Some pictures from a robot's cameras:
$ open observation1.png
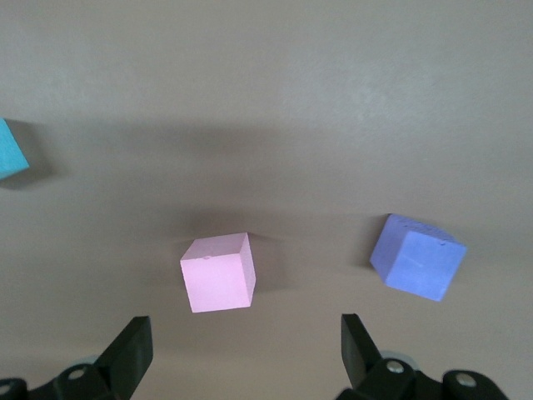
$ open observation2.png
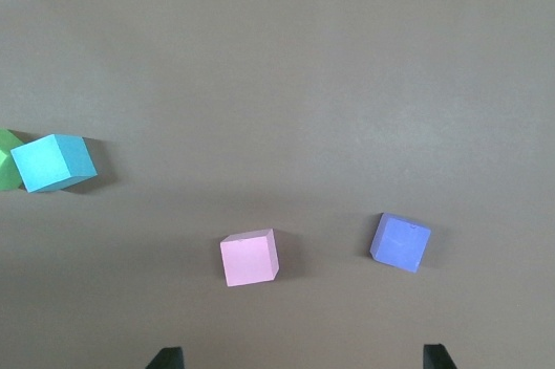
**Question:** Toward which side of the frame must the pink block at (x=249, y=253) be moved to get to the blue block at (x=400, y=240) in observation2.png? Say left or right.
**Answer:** right

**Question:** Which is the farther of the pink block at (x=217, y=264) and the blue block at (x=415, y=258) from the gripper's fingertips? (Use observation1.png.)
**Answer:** blue block

